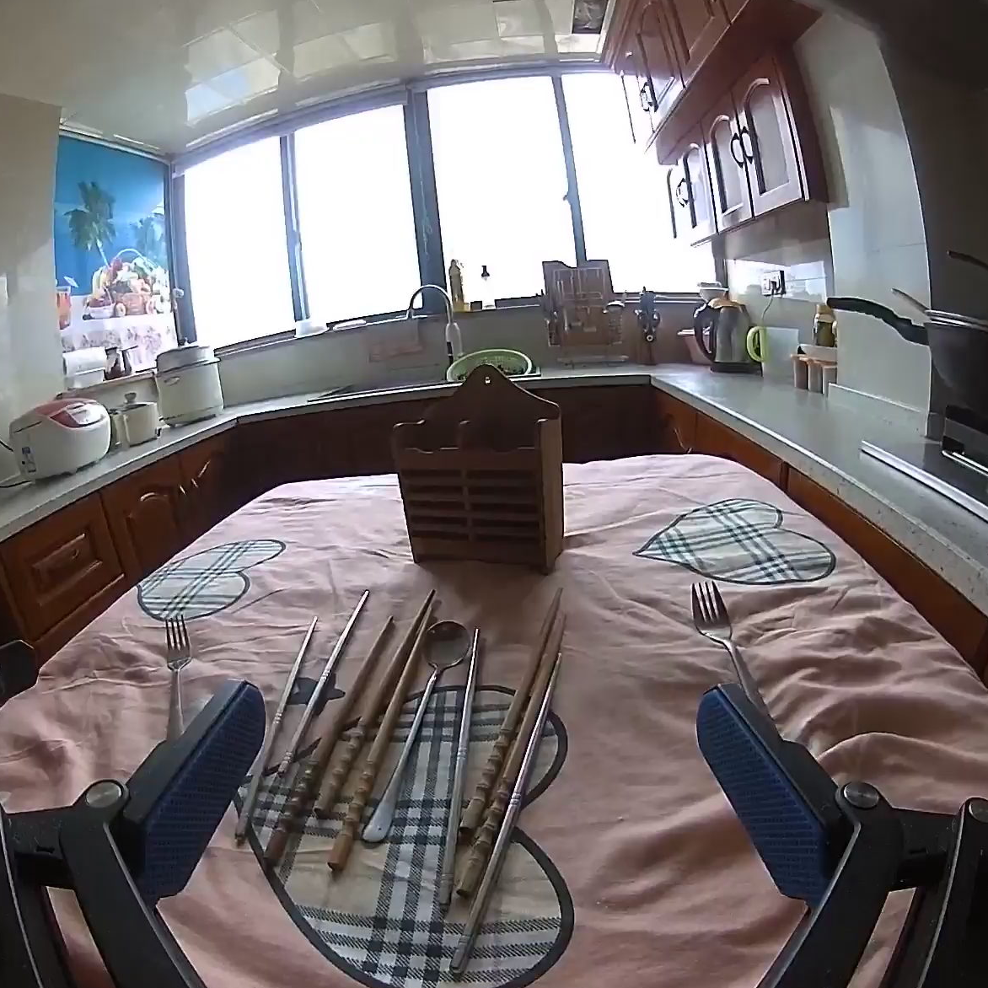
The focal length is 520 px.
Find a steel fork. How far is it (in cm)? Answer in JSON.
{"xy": [177, 668], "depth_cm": 34.5}
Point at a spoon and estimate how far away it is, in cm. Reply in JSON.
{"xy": [446, 646], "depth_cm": 35.8}
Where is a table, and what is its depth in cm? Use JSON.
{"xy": [847, 715], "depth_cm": 22.5}
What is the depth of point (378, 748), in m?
0.269
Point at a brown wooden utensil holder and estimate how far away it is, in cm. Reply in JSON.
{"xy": [480, 483], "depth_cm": 44.0}
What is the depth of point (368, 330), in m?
2.093
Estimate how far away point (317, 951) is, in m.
0.153
